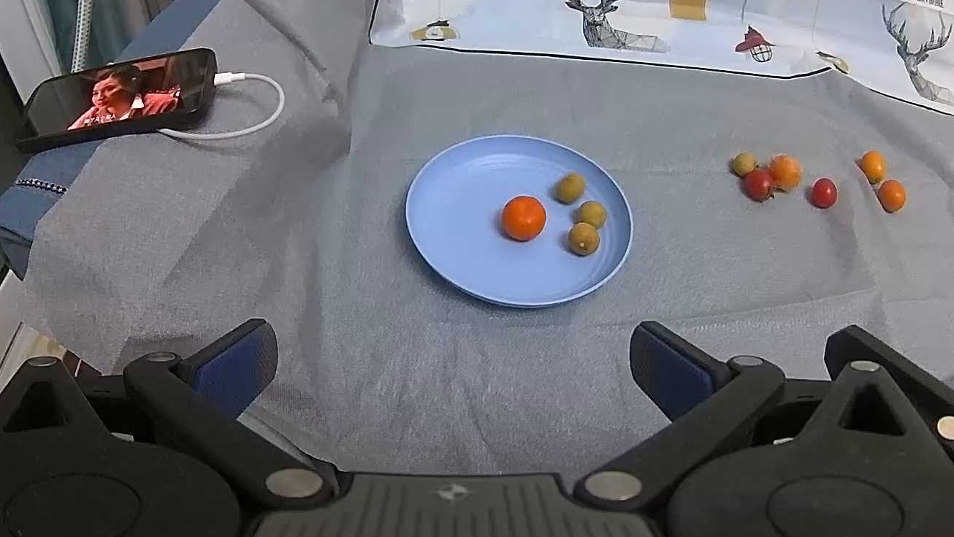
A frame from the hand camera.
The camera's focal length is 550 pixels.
Find the true width of the orange fruit @ (523,218). Report lengths in centimetres.
=> I'd put it at 3.7 centimetres.
Looking at the light blue plate, how wide is it? Report lengths in centimetres.
=> Around 19.2 centimetres across.
Of the red tomato @ (823,195) and the phone, which is a longer way from the camera?
=> The more distant is the red tomato.
Which has the lower depth value, the grey cloth @ (170,241) or the orange fruit @ (523,218)?
=> That's the grey cloth.
